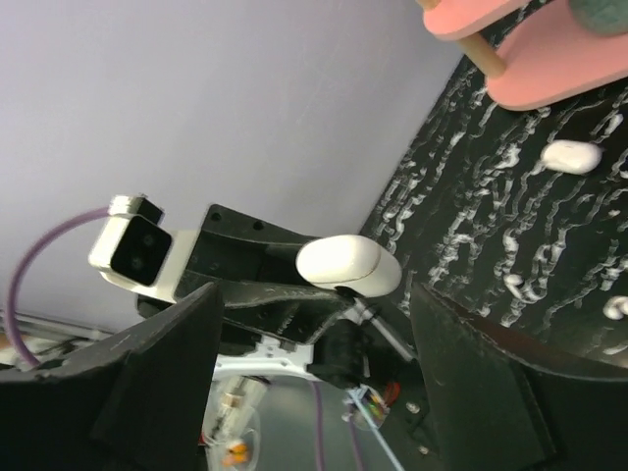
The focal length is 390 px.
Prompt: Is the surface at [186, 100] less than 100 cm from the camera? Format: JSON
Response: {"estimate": true}

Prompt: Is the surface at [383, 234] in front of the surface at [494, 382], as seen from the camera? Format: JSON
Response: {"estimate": false}

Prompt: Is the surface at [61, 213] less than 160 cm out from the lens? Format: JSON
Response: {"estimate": true}

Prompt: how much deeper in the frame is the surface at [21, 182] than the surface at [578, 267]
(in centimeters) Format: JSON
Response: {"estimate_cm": 15.3}

